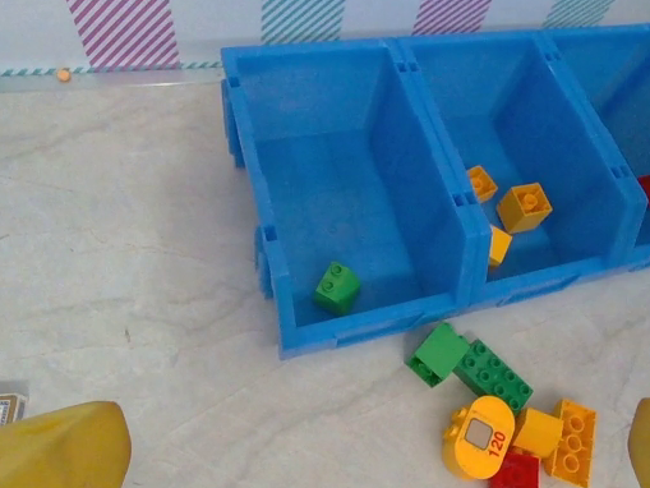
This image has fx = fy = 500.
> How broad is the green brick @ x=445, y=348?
Roughly 3.1 cm.
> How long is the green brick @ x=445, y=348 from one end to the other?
Roughly 4.7 cm.
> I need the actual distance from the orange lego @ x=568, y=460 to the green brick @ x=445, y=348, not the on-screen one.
Roughly 13.4 cm.
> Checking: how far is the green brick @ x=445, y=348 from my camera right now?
Roughly 40.9 cm.
